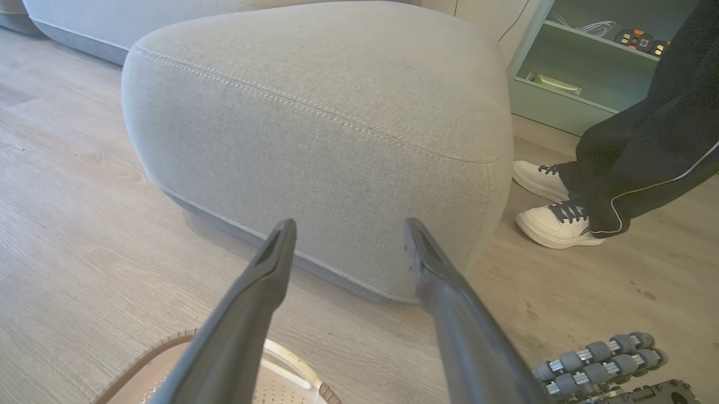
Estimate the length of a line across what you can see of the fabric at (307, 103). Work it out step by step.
Physical size ~ 49.1 cm
Endpoints: (157, 31), (506, 199)
Size in pixels = sqrt((506 - 157)**2 + (199 - 31)**2) = 387 px
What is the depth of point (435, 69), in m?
0.37
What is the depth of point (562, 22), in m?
1.18
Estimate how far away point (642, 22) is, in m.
1.08
